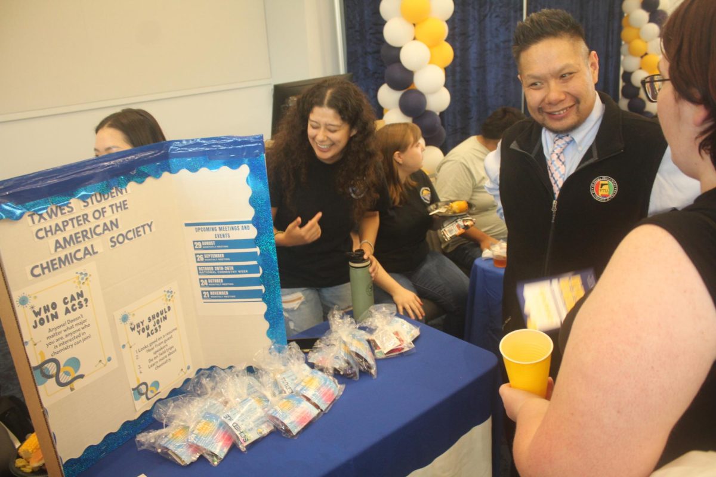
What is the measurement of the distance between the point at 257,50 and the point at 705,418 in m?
4.44

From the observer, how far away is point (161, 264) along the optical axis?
3.89ft

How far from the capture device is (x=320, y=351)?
4.64 feet

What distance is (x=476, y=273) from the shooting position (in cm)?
262

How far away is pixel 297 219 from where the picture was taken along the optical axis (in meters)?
1.89

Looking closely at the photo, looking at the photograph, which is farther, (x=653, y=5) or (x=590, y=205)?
(x=653, y=5)

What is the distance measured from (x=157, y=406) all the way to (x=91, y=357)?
0.22 meters

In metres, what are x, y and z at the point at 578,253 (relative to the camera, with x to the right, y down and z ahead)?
(0.69, 0.05, 1.67)

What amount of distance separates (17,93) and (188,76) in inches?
46.7

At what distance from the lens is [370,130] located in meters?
2.25

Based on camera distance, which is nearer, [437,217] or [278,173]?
[278,173]

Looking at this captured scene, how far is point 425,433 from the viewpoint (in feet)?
4.17

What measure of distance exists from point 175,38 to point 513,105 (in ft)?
11.0

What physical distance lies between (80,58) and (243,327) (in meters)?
2.90

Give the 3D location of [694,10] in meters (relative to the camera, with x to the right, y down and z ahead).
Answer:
(0.42, -0.29, 0.67)

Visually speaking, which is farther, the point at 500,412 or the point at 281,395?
the point at 500,412

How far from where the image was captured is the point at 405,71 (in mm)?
4285

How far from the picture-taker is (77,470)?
1.08 m

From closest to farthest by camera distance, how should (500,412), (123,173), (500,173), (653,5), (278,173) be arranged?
(123,173) → (500,412) → (500,173) → (278,173) → (653,5)

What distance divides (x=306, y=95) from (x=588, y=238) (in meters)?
1.23

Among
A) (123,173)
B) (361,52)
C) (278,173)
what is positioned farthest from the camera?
(361,52)

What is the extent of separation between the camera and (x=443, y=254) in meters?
3.44

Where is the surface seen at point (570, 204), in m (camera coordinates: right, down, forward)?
(0.65, -0.10, 1.63)
